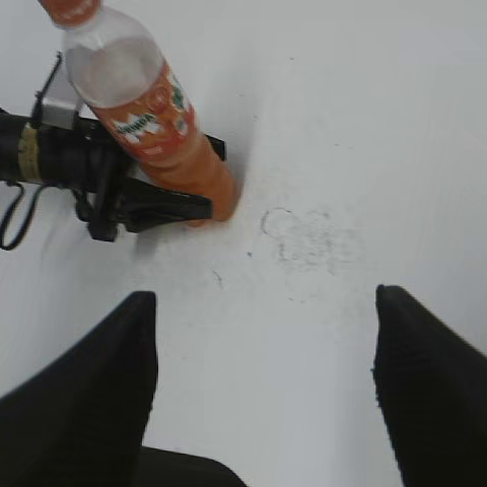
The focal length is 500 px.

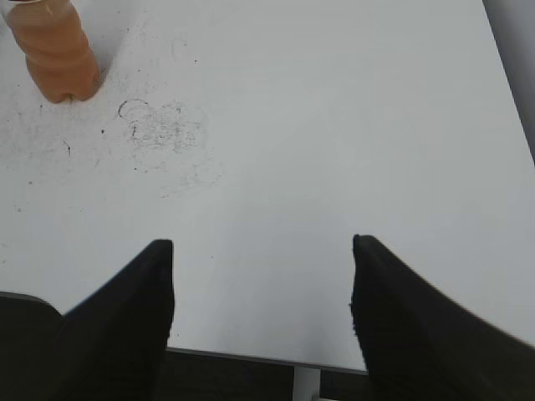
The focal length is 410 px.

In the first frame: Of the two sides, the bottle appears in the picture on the left.
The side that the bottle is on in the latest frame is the left.
